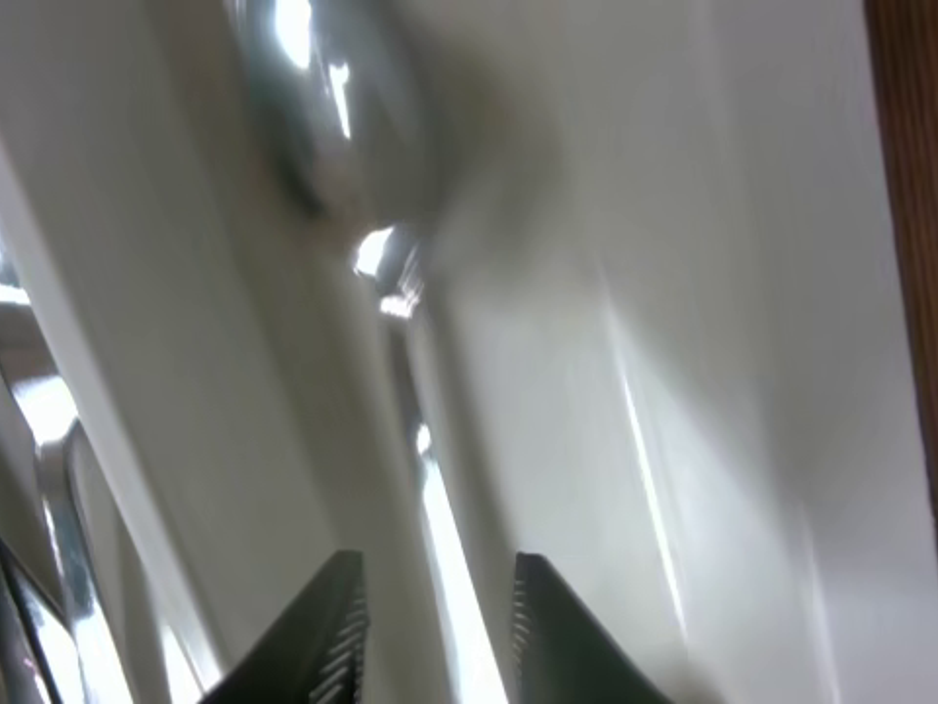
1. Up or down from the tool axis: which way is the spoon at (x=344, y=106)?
The gripper should go up.
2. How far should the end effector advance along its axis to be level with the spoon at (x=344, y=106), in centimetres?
Estimated 6.6 centimetres.
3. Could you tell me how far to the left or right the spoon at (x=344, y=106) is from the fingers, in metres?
About 0.018 metres to the left, I think.
